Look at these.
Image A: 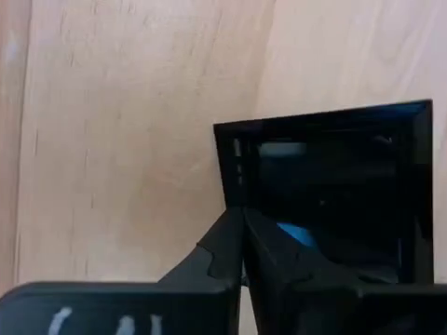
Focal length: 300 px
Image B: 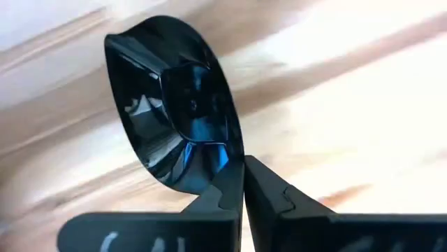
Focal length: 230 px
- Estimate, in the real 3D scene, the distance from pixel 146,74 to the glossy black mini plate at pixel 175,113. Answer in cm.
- roughly 2.5 cm
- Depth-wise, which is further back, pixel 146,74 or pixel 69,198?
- pixel 69,198
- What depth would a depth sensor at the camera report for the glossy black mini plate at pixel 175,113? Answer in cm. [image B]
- roughly 12.1 cm
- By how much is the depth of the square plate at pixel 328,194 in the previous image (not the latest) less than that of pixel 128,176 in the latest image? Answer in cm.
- 5.2 cm
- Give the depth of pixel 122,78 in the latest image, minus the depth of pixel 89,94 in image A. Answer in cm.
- 2.2 cm
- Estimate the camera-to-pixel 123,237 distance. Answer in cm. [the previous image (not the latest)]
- roughly 11.1 cm
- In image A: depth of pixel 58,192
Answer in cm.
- roughly 10.3 cm
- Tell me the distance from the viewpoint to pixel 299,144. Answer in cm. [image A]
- roughly 11.4 cm
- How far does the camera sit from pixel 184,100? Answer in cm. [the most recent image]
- roughly 11.9 cm
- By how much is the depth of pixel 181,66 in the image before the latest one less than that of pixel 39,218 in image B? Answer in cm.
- 7.1 cm
